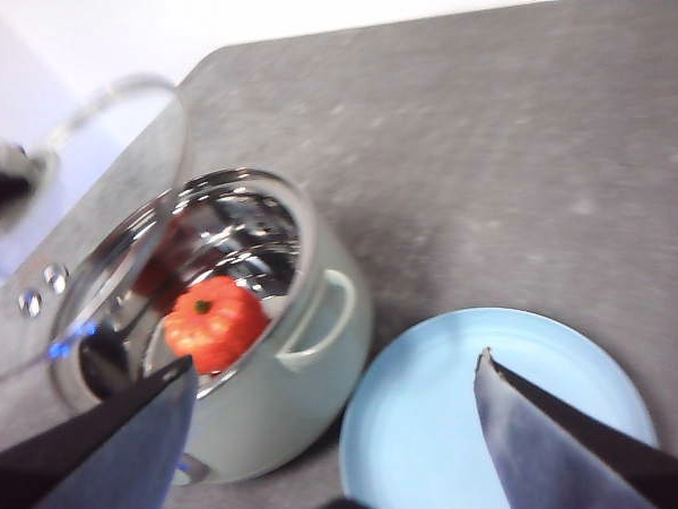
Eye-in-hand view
1. From the wrist camera, does the orange pumpkin at pixel (x=215, y=320) show up left or right of the gripper? Answer in JSON.
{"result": "left"}
2. What's the fingertip-to-target distance if the target is the plate at pixel (x=418, y=441) in inches? Answer in JSON.
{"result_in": 1.9}
3. What forward distance along the tool axis separates the fingertips from the orange pumpkin at pixel (x=215, y=320) in inches? Answer in JSON.
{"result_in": 9.2}
